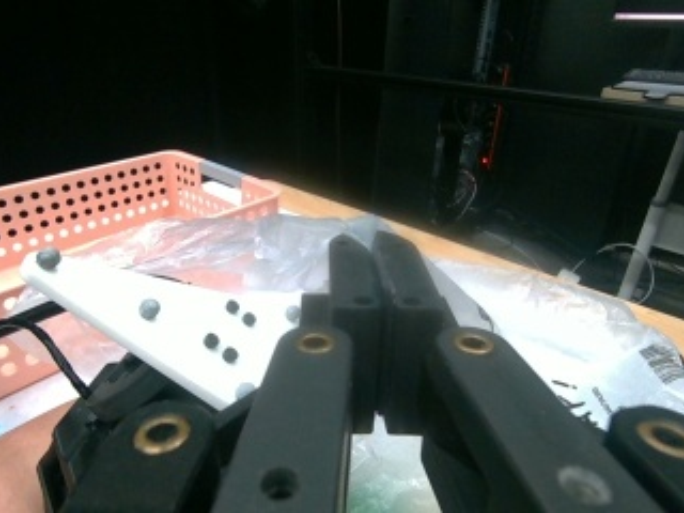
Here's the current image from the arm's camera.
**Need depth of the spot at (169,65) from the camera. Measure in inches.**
50.4 inches

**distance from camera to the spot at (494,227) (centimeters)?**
205.6 centimeters

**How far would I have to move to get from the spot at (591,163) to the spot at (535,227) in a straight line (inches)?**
13.6 inches

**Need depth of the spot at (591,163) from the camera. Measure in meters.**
1.657 meters

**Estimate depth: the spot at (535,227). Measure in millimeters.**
1917 millimeters

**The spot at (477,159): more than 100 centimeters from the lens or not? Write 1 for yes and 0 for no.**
1

